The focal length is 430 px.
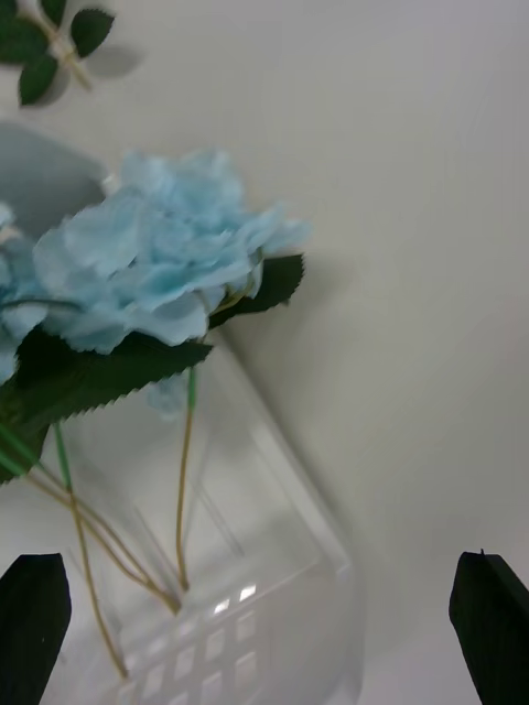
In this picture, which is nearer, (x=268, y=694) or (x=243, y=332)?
(x=268, y=694)

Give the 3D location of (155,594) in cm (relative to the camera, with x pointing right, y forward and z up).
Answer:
(-7.9, 32.1, -18.1)

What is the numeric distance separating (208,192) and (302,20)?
214 mm

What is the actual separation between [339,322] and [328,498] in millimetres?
136

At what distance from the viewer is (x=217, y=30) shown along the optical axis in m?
0.334

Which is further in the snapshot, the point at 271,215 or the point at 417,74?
the point at 417,74

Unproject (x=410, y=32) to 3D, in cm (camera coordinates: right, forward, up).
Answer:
(11.6, 33.3, 25.1)

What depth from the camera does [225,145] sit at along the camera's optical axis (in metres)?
0.333

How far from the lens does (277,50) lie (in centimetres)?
33.3

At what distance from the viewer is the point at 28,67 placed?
0.329 metres

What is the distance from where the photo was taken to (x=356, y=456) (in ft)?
1.090

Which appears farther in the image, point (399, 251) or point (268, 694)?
point (399, 251)

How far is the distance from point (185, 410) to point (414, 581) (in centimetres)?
22.1

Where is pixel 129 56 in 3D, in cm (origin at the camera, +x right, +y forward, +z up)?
(-10.4, 33.4, 23.2)

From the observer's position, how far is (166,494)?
32.2 cm

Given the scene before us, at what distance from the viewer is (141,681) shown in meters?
0.306

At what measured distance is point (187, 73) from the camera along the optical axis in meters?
0.334

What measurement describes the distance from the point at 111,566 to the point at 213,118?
0.351 metres

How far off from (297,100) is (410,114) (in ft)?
0.292

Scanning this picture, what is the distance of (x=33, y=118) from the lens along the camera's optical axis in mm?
334

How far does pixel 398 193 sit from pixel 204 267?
204mm
